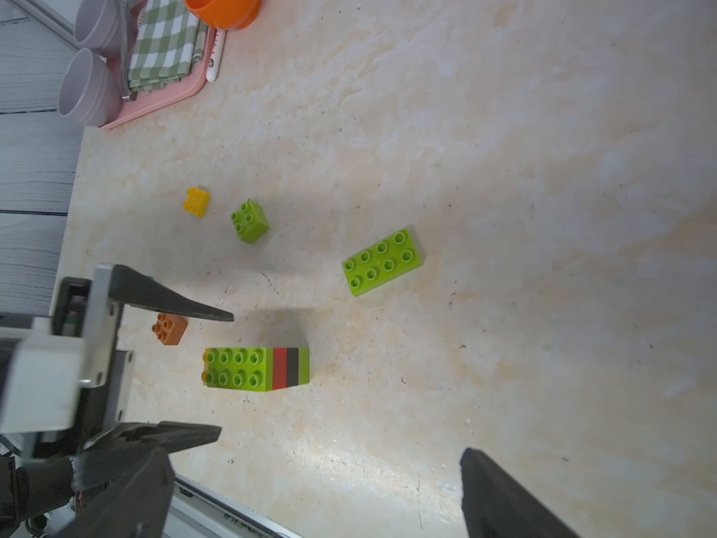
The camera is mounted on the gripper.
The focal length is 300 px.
(1) If you tore the picture into two strips with a vertical tear separating the long studded lime brick near x=386, y=260 from the dark green lego brick near x=237, y=368, which strip would the dark green lego brick near x=237, y=368 be on, the left or right strip?
Solution: Left
(2) Would pushing the dark green lego brick near x=237, y=368 to the right, as seen from the camera, move it toward the long studded lime brick near x=386, y=260?
Solution: Yes
